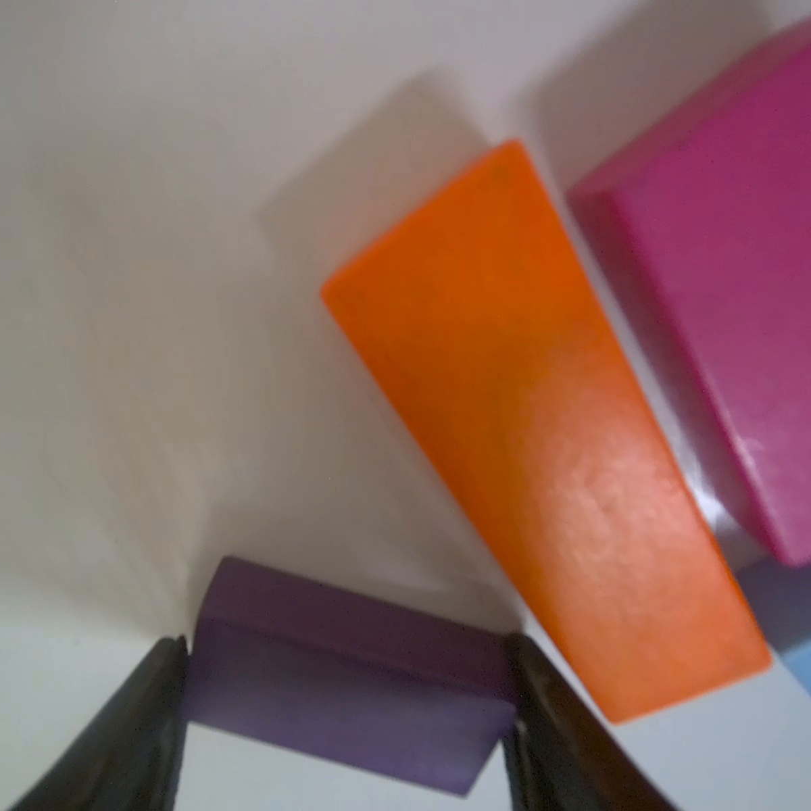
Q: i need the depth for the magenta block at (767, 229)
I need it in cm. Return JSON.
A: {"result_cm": 5.0}
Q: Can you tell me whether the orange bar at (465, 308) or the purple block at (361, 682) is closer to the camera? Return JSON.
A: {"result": "orange bar"}
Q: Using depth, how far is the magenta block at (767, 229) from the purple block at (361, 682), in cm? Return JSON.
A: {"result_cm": 8.2}
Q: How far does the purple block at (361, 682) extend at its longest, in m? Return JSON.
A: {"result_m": 0.058}
